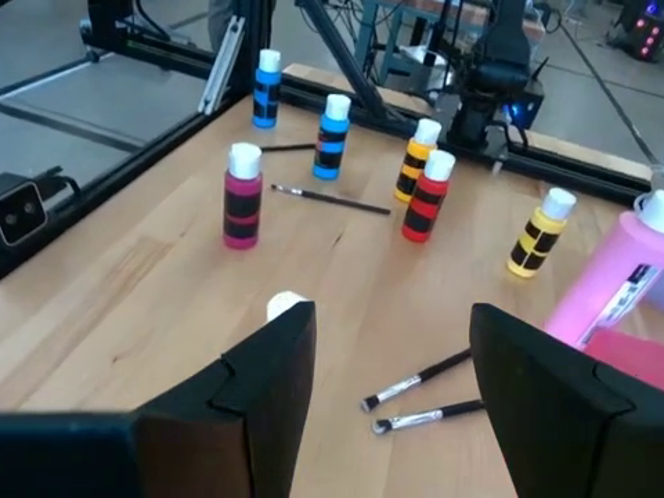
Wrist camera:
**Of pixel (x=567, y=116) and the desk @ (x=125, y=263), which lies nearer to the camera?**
The desk @ (x=125, y=263).

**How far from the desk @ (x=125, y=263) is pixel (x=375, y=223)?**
About 25.7 cm.

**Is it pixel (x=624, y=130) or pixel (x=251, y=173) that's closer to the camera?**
Pixel (x=251, y=173).

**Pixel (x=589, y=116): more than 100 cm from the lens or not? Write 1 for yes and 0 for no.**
1

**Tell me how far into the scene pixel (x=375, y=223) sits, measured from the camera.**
About 50.8 cm.

